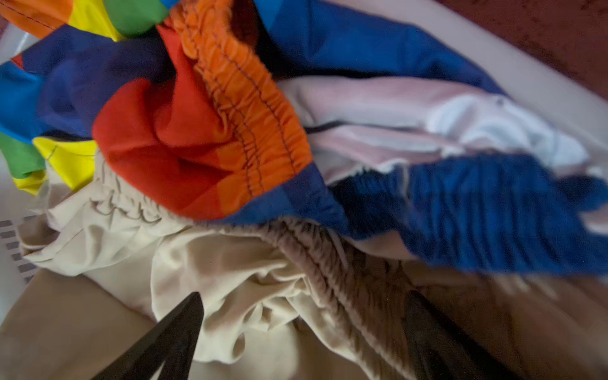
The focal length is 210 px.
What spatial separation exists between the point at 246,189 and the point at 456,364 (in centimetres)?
8.1

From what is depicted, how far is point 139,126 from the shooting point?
3.30 inches

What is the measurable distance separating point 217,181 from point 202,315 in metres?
0.06

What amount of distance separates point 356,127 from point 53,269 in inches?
8.19

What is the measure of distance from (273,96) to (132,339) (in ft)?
0.60

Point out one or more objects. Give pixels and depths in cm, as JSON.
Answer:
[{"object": "rainbow shorts", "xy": [180, 132], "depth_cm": 8.2}]

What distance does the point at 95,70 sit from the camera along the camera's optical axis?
95 mm

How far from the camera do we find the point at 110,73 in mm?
94

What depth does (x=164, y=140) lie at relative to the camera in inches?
3.28

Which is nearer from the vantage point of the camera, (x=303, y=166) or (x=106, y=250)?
(x=303, y=166)

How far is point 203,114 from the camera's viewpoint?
0.08 metres

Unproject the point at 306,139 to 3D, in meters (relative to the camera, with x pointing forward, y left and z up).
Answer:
(0.070, -0.002, 0.014)

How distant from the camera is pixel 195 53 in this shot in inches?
3.23

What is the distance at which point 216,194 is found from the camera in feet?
0.25

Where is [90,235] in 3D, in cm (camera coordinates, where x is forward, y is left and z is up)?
(11.8, 11.6, -2.6)

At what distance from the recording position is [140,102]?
8.8 cm

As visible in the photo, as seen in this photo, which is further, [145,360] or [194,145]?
[194,145]

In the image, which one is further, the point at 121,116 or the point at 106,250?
the point at 106,250
